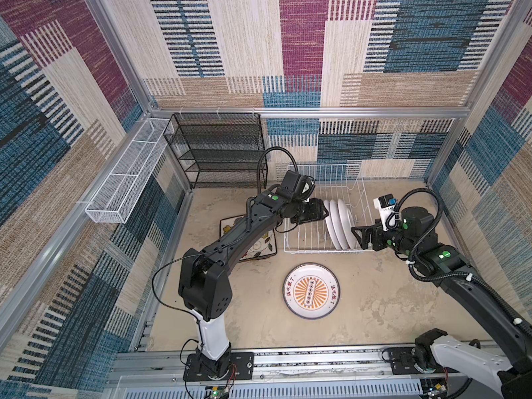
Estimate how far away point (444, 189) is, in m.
1.157
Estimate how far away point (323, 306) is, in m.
0.853
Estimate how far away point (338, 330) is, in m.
0.814
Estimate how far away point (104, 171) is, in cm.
72.2
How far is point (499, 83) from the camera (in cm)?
82.1
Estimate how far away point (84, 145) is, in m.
0.672
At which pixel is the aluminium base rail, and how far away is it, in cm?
(352, 373), 74.2 cm
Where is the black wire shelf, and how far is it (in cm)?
(214, 150), 111.3 cm
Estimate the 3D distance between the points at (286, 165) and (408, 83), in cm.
58.6
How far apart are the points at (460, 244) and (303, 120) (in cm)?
82.5
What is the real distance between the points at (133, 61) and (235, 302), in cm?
86.8
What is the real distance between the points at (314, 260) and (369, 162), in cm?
54.1
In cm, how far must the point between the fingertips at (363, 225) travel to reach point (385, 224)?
11.7
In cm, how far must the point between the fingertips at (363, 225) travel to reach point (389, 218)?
12.5
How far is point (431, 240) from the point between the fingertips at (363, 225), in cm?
22.7
